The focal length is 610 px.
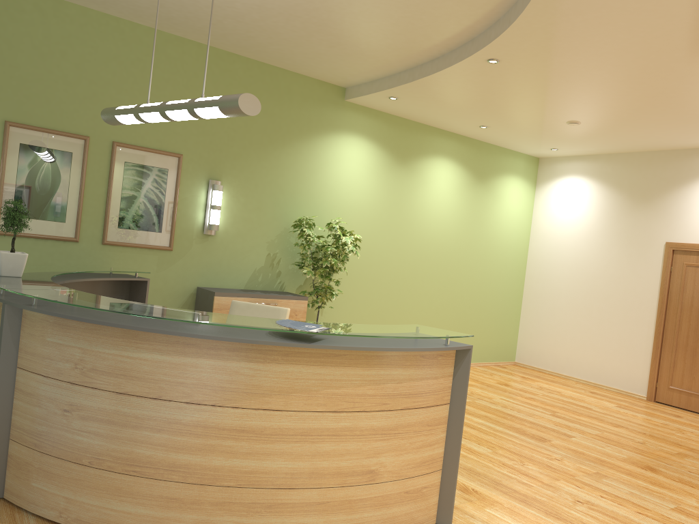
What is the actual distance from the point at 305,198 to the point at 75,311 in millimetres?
4265

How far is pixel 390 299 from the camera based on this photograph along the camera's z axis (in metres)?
8.09

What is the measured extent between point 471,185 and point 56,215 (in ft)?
18.3

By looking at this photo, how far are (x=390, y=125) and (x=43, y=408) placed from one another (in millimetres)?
5752

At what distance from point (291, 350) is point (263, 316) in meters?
1.75

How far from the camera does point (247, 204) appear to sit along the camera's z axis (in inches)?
265

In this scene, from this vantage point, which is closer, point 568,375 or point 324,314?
point 324,314

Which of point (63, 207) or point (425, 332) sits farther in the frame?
point (63, 207)

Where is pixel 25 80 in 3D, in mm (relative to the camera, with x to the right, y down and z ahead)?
(-2859, -1606, 5344)

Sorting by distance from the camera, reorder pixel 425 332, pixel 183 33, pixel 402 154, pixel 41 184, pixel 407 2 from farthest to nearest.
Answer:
pixel 402 154 → pixel 183 33 → pixel 41 184 → pixel 407 2 → pixel 425 332

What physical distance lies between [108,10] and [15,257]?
2908mm

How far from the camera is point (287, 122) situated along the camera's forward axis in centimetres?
693

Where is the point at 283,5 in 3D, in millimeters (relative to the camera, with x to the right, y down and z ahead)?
(-547, -2128, 5025)

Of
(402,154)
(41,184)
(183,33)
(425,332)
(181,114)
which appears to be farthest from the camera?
(402,154)

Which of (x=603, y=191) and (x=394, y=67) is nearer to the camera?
(x=394, y=67)

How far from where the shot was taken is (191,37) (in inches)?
241

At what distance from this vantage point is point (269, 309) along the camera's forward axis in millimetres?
4691

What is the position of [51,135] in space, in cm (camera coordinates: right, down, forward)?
(-271, -115, 550)

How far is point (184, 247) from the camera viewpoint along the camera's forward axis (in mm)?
6334

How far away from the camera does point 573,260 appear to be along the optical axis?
29.8 feet

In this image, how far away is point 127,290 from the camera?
5.70 m

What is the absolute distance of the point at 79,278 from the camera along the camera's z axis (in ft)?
16.1

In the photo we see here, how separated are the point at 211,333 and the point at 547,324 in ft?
24.5
